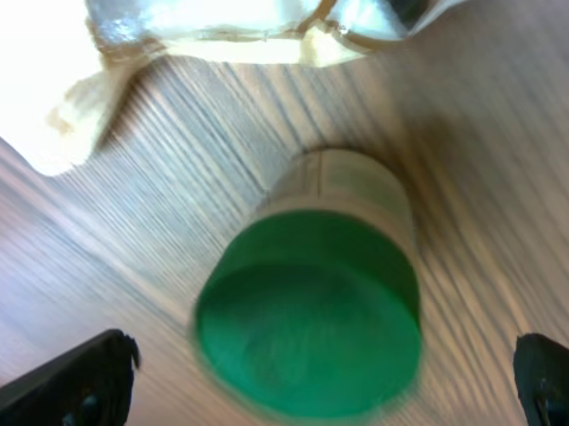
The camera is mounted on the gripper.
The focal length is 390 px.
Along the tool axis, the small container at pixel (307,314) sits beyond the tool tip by 8mm.
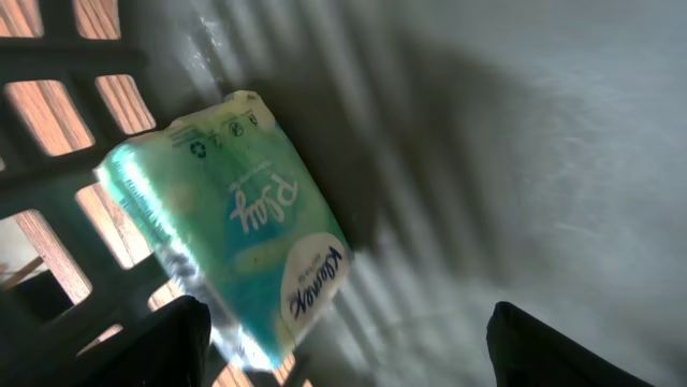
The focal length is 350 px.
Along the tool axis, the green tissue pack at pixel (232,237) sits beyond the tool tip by 9mm.
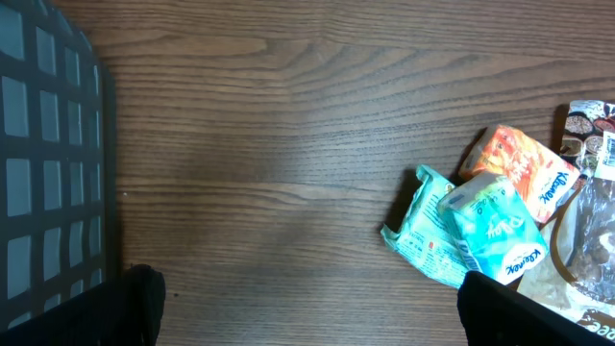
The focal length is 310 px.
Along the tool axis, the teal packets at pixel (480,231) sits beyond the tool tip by 110mm.
